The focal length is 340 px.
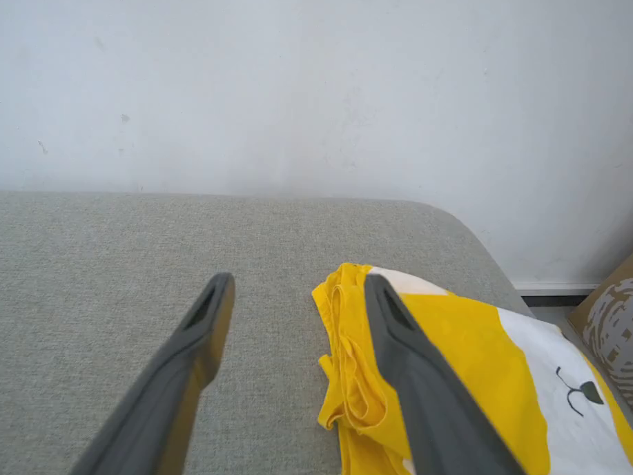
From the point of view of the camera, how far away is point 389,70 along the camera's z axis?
43.3 centimetres

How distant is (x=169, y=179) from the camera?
500 mm

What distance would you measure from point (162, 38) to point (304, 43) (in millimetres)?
164

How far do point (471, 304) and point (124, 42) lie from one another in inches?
17.92

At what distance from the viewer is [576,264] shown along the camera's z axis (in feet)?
2.387

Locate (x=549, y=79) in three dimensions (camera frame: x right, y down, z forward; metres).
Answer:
(0.310, -0.212, 0.459)

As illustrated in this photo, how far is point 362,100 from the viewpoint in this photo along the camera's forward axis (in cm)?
45.4

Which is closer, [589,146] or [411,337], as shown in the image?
[411,337]

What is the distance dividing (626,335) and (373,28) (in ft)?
2.396

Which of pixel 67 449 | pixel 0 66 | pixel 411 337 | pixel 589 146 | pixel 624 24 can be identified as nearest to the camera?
pixel 411 337

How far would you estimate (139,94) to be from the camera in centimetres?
41.6

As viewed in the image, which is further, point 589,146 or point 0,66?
point 589,146

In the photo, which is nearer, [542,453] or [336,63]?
[542,453]

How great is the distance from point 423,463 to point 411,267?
11.27 inches

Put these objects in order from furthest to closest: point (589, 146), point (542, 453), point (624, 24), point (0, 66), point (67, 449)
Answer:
point (589, 146) > point (624, 24) > point (0, 66) > point (542, 453) > point (67, 449)

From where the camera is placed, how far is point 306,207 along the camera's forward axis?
409 millimetres

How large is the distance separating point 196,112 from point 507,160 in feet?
1.529

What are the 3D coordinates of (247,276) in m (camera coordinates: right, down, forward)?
(-0.061, 0.034, 0.295)

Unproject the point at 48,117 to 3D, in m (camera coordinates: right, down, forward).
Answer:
(-0.351, -0.157, 0.421)

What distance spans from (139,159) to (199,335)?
1.560 ft

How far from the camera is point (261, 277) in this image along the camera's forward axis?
0.978 ft

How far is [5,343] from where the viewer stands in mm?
215

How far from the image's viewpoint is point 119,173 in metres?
0.485
